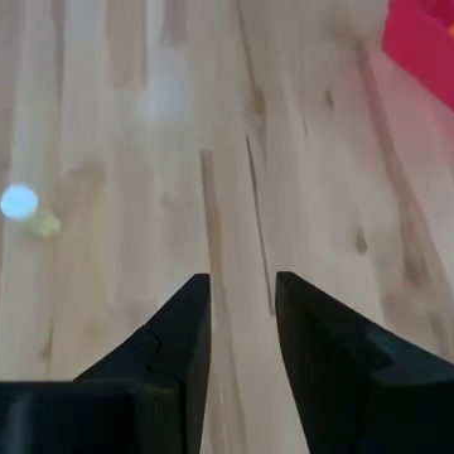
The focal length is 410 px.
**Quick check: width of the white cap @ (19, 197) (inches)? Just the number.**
1.1

